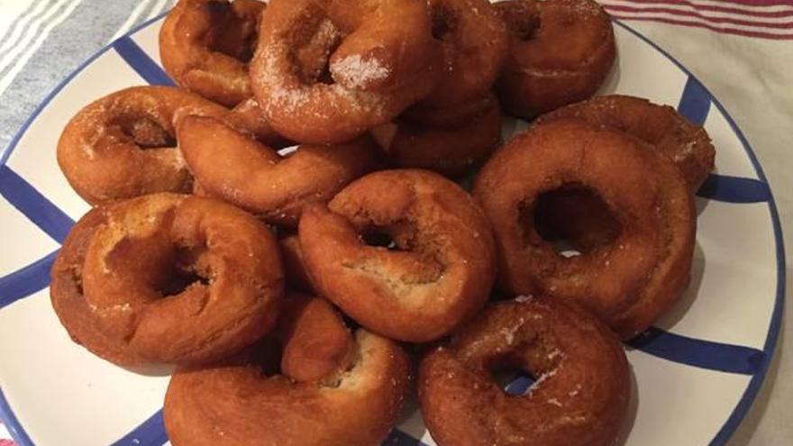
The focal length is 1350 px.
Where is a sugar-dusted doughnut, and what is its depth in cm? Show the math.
Location: (168, 280)
Endpoints: (53, 286), (282, 275)
Apparent size = sqrt((282 - 53)^2 + (286 - 275)^2) = 229 px
Actual size ≈ 7.8 cm
Depth = focal length * actual size / apparent size = 1350 * 7.8 / 229 = 46.0 cm
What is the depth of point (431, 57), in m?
0.468
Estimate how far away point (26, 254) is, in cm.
51.6
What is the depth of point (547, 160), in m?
0.487
